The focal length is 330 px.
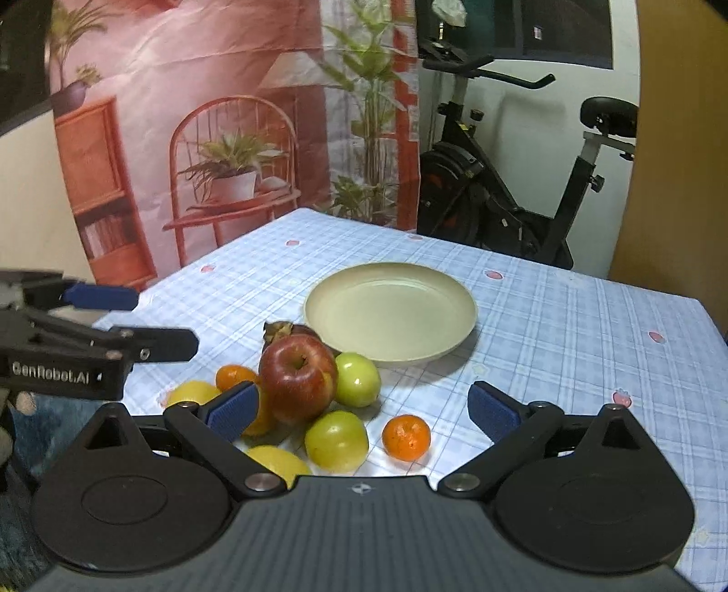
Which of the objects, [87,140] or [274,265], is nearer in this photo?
[274,265]

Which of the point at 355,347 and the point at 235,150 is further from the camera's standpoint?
the point at 235,150

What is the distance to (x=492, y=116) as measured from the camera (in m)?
1.251

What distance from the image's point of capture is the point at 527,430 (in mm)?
74

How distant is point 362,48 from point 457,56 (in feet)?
1.277

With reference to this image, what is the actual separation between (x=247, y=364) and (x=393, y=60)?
114.6 centimetres

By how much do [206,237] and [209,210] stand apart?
8.7 cm

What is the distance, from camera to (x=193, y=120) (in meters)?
0.794

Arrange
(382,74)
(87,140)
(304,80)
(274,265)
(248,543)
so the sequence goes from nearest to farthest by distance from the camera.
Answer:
(248,543)
(274,265)
(87,140)
(304,80)
(382,74)

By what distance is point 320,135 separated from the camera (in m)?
1.019

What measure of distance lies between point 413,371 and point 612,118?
0.824 meters

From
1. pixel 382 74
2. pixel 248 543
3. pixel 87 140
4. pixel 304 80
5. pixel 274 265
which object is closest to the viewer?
pixel 248 543

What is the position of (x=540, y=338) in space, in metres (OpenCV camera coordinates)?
(0.208, 0.044, 0.349)

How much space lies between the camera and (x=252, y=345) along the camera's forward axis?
0.367 meters

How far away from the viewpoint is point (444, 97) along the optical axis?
4.439 ft

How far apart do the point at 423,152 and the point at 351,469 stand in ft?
4.656

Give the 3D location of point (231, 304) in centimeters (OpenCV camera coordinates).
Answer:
(-17.1, 0.7, 44.1)

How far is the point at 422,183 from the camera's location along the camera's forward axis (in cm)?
139.6

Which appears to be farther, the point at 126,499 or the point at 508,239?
the point at 508,239

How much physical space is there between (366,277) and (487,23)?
4.912ft

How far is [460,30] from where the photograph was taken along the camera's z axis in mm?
1215

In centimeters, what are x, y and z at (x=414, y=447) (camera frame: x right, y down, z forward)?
(4.1, 10.8, 23.1)

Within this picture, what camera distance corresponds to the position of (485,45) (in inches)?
46.05
